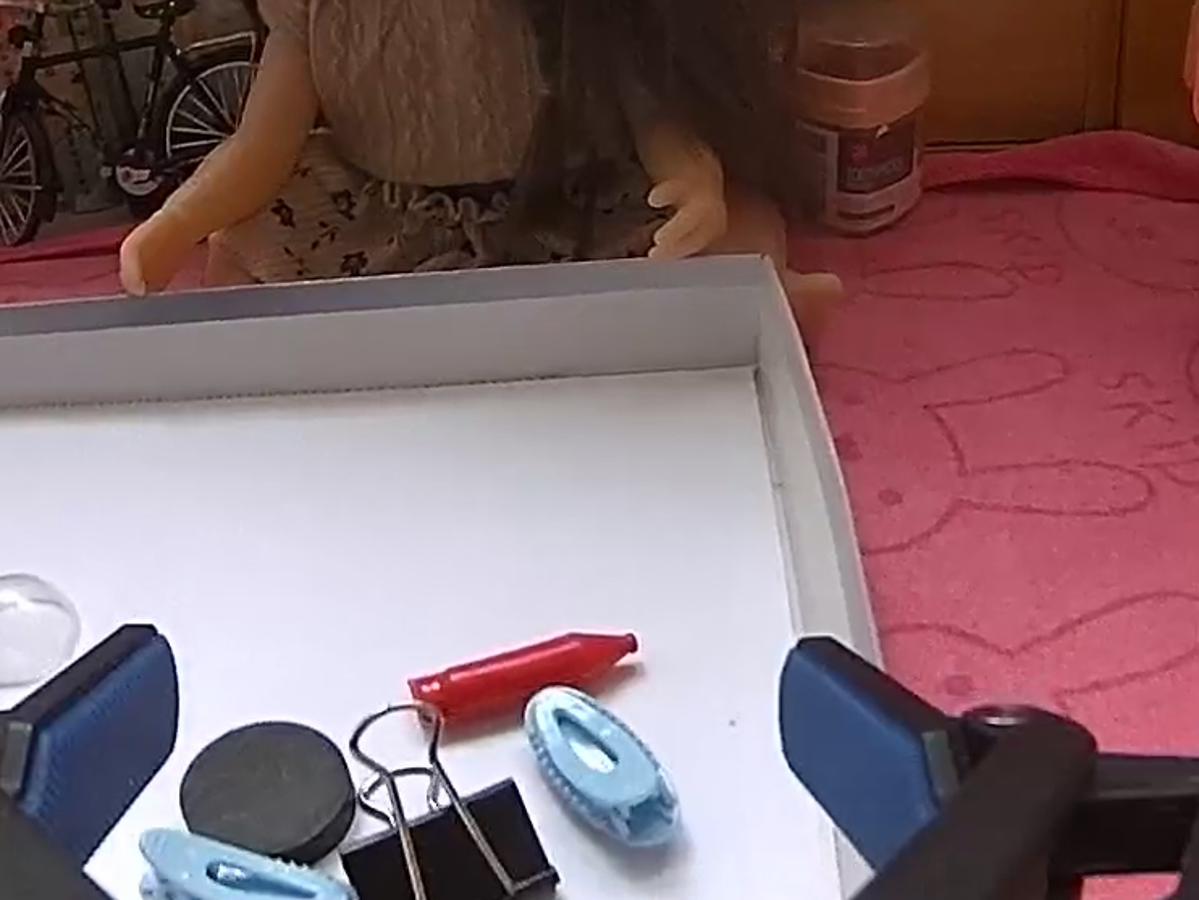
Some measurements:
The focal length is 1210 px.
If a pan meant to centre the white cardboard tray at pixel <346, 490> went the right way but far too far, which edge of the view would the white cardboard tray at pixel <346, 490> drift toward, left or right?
Right.

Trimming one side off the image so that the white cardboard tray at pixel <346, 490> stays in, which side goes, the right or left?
Right.

